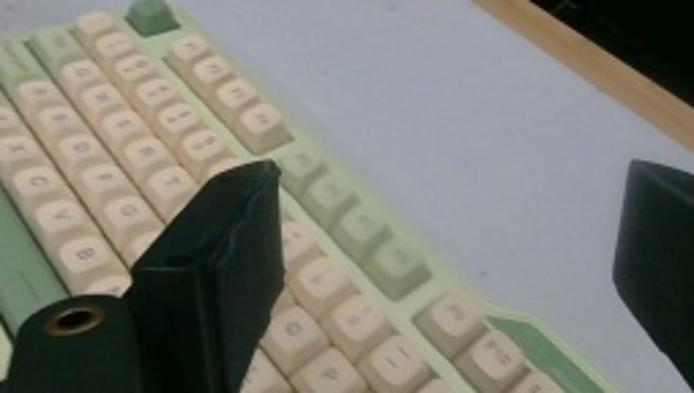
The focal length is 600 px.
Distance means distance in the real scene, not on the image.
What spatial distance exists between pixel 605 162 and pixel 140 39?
0.261 metres

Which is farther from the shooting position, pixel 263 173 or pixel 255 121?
pixel 255 121

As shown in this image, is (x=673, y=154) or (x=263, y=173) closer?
(x=263, y=173)

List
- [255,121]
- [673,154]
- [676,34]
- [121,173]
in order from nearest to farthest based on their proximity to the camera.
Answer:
[121,173] → [255,121] → [673,154] → [676,34]

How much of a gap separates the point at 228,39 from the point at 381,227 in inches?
7.50

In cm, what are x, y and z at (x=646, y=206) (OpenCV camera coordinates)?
(4.7, 0.2, 9.0)

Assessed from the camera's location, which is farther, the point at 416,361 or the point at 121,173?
the point at 121,173

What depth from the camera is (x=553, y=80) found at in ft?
1.290

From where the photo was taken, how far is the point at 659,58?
1.590m

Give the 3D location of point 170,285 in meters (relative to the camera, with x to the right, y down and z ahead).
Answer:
(-0.020, 0.010, 0.069)

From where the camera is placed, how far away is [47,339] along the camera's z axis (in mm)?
67

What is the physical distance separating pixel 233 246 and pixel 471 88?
31.4cm

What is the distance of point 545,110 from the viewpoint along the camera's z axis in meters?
0.365

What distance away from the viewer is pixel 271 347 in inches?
7.42

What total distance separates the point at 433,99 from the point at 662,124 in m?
0.180

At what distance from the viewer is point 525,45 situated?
421mm

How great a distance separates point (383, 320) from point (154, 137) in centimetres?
11.7

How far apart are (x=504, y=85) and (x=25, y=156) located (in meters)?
0.271

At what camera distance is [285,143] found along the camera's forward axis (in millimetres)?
254

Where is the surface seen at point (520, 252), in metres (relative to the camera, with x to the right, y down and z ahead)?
(0.083, 0.027, 0.276)

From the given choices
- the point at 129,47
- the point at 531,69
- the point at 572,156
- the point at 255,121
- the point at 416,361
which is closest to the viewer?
the point at 416,361

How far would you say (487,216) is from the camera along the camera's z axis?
289 millimetres

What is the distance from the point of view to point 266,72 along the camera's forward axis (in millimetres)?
339
